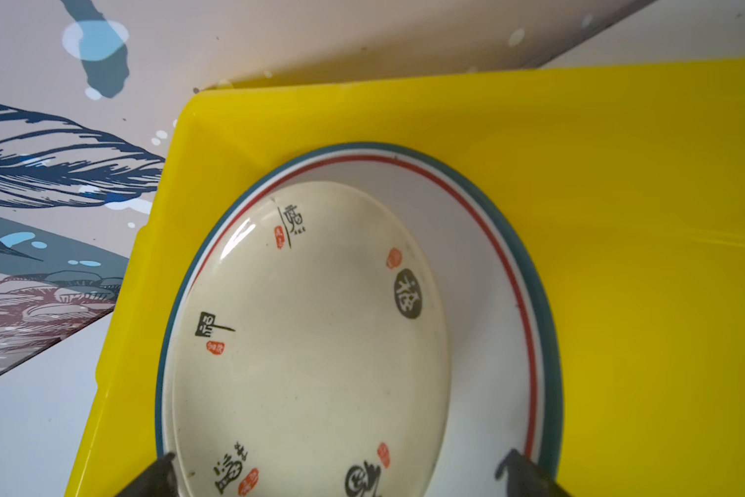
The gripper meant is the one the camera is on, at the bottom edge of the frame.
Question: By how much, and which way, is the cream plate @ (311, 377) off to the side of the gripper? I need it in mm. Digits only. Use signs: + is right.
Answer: -14

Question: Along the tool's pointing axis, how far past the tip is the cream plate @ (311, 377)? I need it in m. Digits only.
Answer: 0.05

